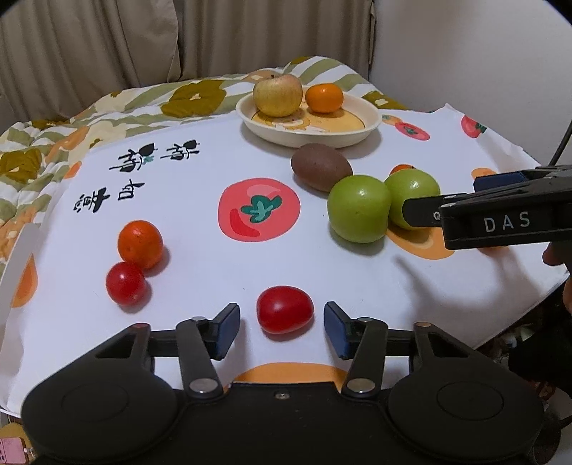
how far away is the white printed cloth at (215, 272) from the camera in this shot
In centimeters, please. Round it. 20 cm
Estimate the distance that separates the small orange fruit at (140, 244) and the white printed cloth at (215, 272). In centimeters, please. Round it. 6 cm
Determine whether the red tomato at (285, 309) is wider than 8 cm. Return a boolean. False
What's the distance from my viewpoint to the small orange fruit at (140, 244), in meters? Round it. 0.18 m
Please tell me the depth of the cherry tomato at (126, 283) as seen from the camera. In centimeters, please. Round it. 16 cm
